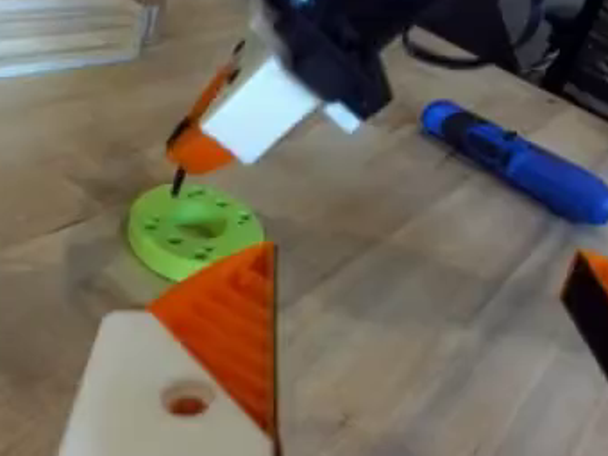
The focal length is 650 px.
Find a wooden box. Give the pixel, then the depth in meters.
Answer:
(16, 11), 0.550 meters

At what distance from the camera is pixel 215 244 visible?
0.416 metres

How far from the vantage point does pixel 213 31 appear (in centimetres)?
76.4

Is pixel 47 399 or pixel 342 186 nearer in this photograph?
pixel 47 399

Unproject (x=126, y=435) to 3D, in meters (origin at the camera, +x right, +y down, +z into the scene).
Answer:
(-0.028, 0.032, 0.099)

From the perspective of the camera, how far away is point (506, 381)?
0.429 m

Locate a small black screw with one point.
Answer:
(179, 183)

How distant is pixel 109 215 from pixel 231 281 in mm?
317

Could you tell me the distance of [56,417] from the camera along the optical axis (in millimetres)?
306

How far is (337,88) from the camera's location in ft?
0.990

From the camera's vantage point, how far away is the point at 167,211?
43.0cm

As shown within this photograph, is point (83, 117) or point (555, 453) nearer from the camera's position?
point (555, 453)

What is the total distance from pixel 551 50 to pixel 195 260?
177.6cm

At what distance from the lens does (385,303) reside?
0.455 m

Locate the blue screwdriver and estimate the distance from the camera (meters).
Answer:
(524, 167), 0.639 meters

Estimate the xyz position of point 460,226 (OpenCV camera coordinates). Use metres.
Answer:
(0.135, -0.001, 0.573)

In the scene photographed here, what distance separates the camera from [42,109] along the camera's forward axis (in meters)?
0.521

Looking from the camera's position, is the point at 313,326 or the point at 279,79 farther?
the point at 313,326

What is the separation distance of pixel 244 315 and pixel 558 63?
1899 mm

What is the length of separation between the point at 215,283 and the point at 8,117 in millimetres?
425
